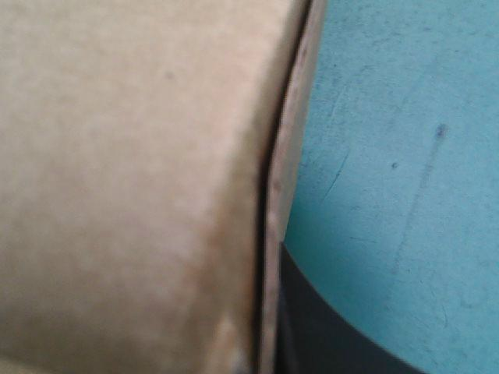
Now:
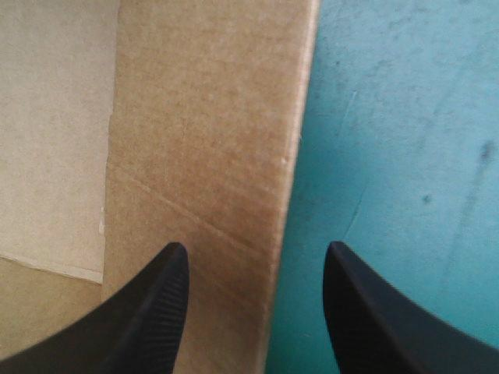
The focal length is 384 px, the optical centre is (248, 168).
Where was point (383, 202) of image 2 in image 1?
[360, 166]
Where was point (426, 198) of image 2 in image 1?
[393, 165]
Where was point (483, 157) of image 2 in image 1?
[438, 135]
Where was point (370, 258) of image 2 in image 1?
[347, 211]
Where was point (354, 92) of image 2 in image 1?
[342, 85]
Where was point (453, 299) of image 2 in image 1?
[415, 251]
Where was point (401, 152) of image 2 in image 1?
[376, 129]
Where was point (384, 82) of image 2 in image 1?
[365, 80]
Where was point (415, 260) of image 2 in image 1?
[384, 215]
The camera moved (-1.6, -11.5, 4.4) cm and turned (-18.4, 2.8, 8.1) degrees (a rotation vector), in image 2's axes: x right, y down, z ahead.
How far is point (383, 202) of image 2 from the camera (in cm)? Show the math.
Match in image 1: (360, 166)
Lens distortion: small
Corrected for the turn = (360, 166) rotated by (18.4, -2.8, -8.1) degrees = (336, 24)
Shift in y = 24 - 202 = -178 px
Pixels from centre = 24 - 168 = -144 px
Depth = (focal length × move down - pixels from centre × move ahead) / shift = (384 × (-11.5) - (-144) × 4.4) / (-178) = (-4416 - (-633.6)) / (-178) = -3782.4 / (-178) = 21.2 cm
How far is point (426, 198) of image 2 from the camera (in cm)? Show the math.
Match in image 1: (393, 165)
Lens distortion: small
Corrected for the turn = (393, 165) rotated by (18.4, -2.8, -8.1) degrees = (369, 18)
Shift in y = 18 - 198 = -180 px
Pixels from centre = 18 - 168 = -150 px
Depth = (focal length × move down - pixels from centre × move ahead) / shift = (384 × (-11.5) - (-150) × 4.4) / (-180) = (-4416 - (-660)) / (-180) = -3756 / (-180) = 20.9 cm
